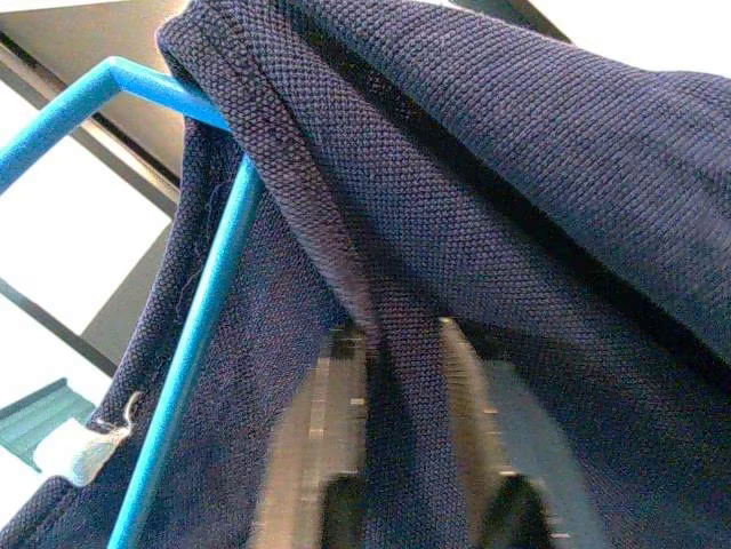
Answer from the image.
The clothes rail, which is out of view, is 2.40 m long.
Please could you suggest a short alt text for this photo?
Navy garment on a blue hanger
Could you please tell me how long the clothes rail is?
The clothes rail is 2.40 m long.
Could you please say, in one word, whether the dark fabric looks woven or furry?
Woven
Need to know if the spot seen at <193, 320> is further from the camera than the spot at <595, 156>.
Yes.
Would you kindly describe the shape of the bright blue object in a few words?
Thin rod with angled bends
